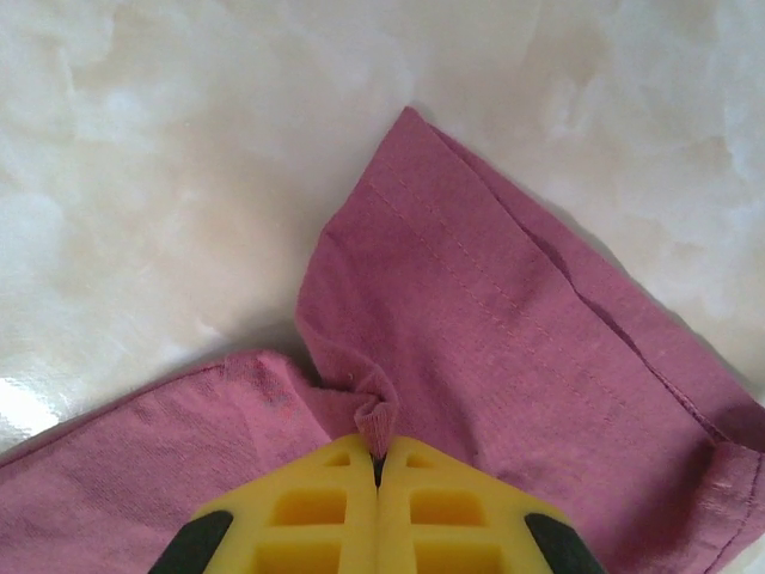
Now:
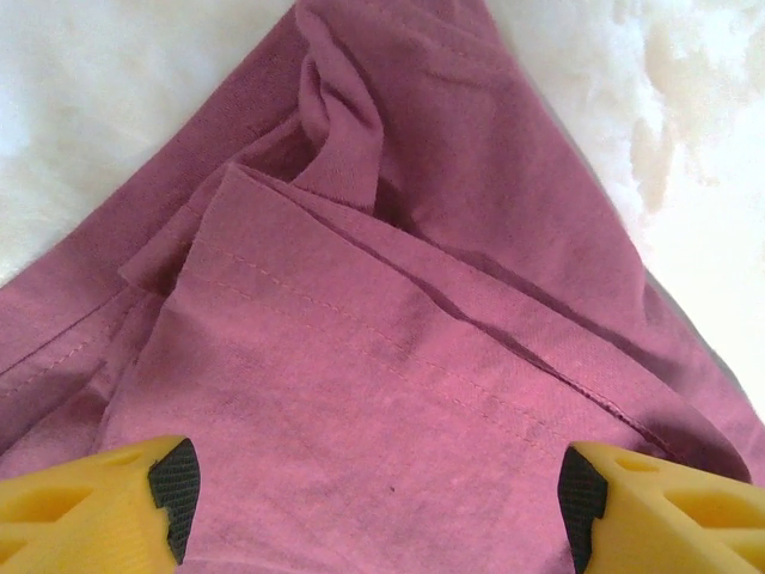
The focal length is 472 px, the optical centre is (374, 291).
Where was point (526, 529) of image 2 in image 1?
out of view
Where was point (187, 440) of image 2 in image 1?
on the gripper
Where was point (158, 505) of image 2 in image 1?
on the gripper
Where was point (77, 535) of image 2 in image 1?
on the gripper
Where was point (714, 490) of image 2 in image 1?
on the gripper
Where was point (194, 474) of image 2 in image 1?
on the gripper
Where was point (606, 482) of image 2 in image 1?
on the gripper
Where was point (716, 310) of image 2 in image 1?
out of view
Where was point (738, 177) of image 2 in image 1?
out of view
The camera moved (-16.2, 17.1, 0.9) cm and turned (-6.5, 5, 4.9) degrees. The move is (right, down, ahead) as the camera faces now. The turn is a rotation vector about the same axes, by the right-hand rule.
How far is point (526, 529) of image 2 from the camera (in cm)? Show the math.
In image 1: out of view, so can't triangulate
Depth ≈ 17.2 cm
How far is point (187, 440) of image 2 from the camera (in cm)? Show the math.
In image 1: it moves with the camera, so can't triangulate
Depth ≈ 9.1 cm
